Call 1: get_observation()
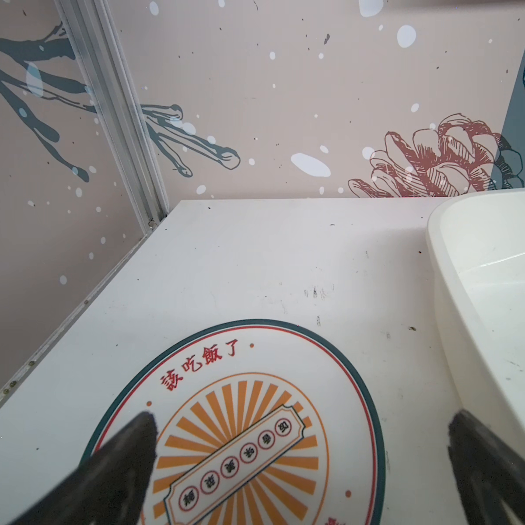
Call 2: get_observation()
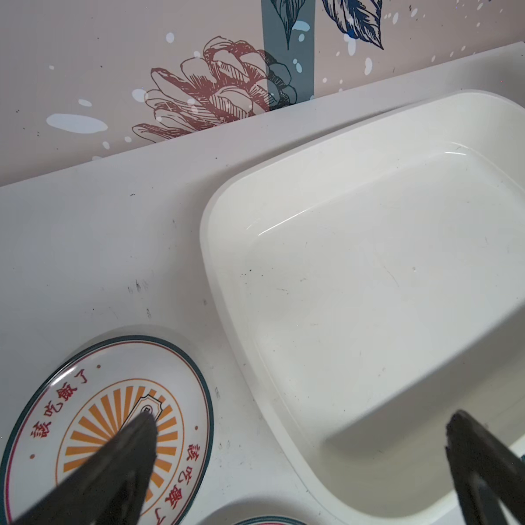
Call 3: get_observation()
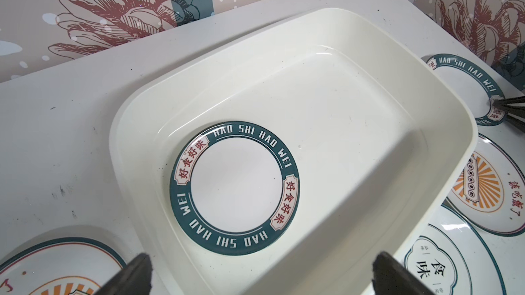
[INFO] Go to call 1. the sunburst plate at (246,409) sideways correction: 4 centimeters left
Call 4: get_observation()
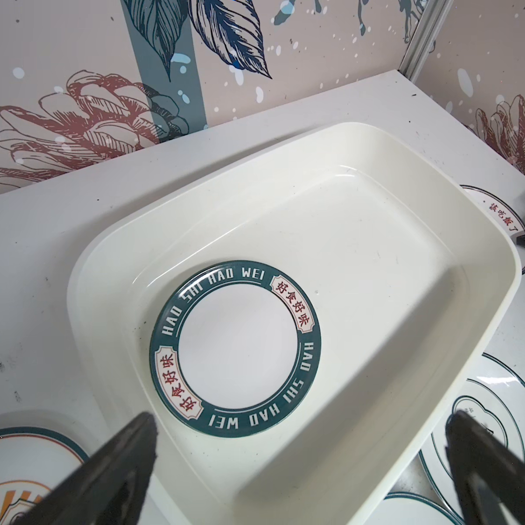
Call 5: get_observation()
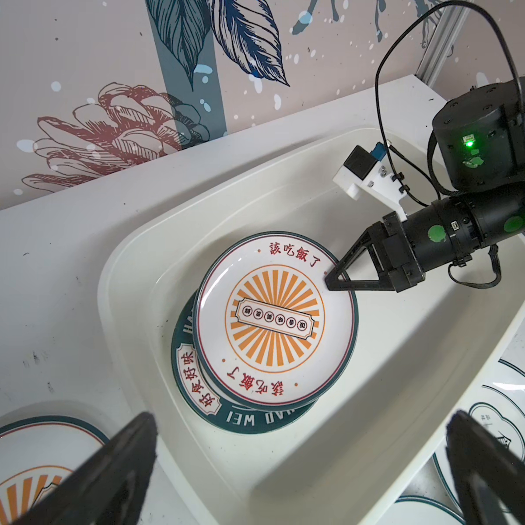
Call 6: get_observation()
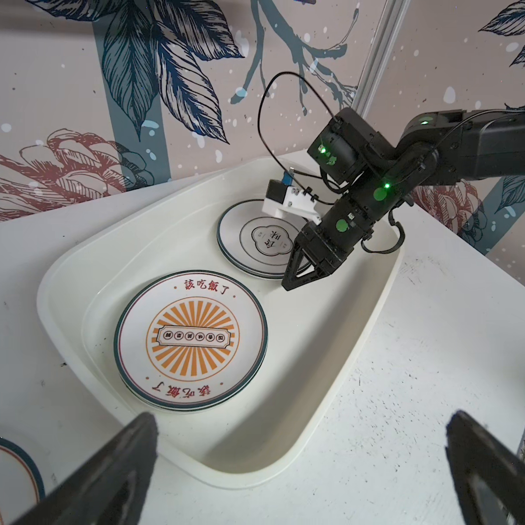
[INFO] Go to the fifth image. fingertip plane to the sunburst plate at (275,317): 21 centimeters
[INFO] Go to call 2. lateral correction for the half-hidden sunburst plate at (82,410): left
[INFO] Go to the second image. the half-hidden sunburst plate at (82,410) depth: 29 centimeters
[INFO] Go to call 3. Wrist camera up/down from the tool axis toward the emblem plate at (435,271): down
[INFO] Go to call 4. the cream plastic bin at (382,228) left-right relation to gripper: right
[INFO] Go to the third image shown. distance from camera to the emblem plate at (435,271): 32 centimeters
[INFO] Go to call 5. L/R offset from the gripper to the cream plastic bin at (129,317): 17 centimeters left
